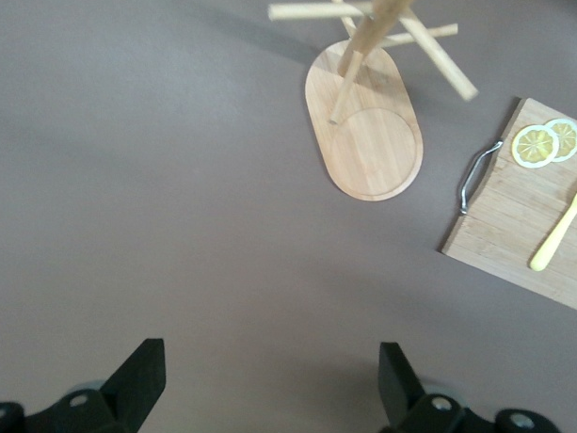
1. Estimate, in the real 3D scene, the distance from the board at (505, 214) to the spot at (276, 395). Answer in cm. Use a full sentence.
A straight line from the board at (505, 214) to the spot at (276, 395) would be 45.4cm long.
2. Distance from the rack at (368, 145) to the spot at (163, 428) (cm)? Use a full sentence.
Between the spot at (163, 428) and the rack at (368, 145), the distance is 57.0cm.
3. does the board at (505, 214) exceed 98cm in distance from the camera
no
4. Is it the spot at (276, 395) or the rack at (368, 145) that's closer to the camera? Use a full sentence.
Of the spot at (276, 395) and the rack at (368, 145), the shallower in depth is the rack at (368, 145).
